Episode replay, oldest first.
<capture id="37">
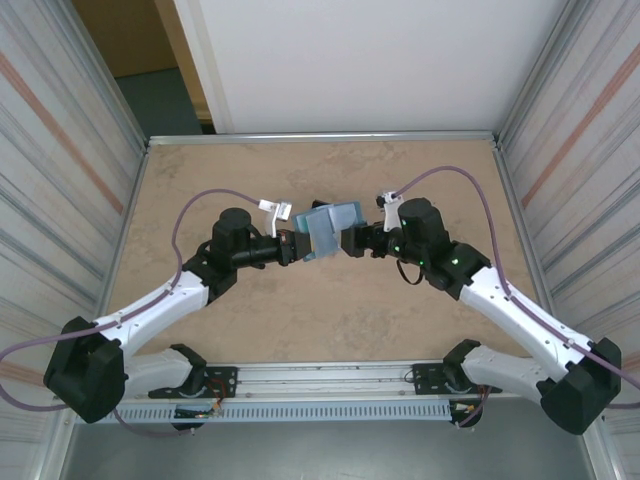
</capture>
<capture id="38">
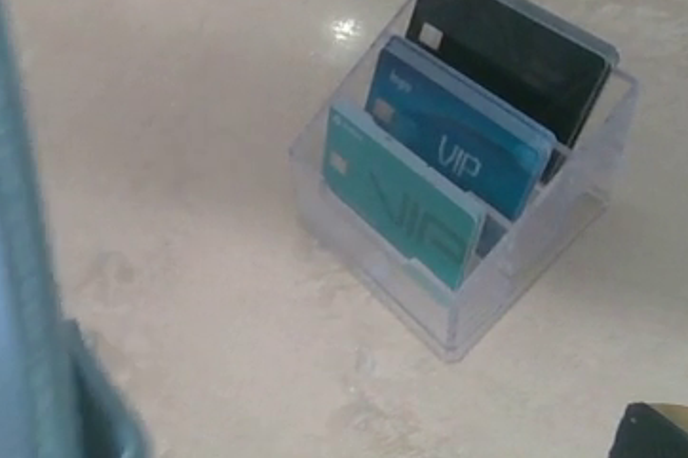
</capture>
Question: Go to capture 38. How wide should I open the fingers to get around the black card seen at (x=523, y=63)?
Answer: ~4 cm

